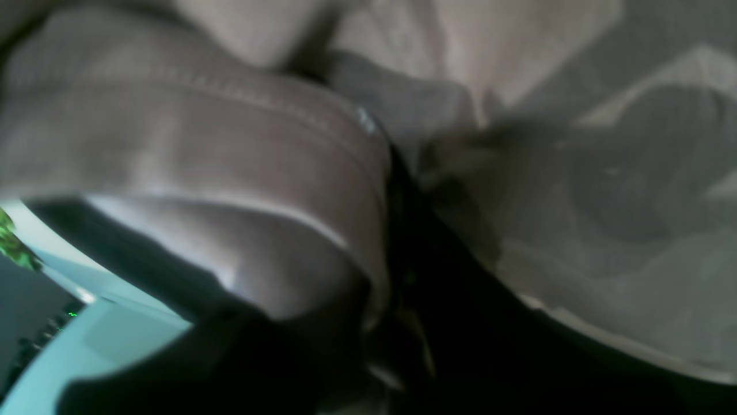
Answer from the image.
Give me the range from the camera to the spot at column 466, row 51. [centimeters] Roughly is fine.
=> 7 cm
What distance separates the spot at column 509, row 17 from the spot at column 635, row 241 (centimeters)? Roughly is fine.
=> 7 cm
If you measured from the camera, would the spot at column 645, row 249 or the spot at column 509, row 17 be closer?
=> the spot at column 509, row 17
Q: distance between the spot at column 577, row 210 and the spot at column 466, row 51 (centimeters)? Roughly is fine.
=> 6 cm
What's the distance from my viewpoint to the spot at column 577, row 210 (centimeters)? Roughly is fine.
=> 9 cm
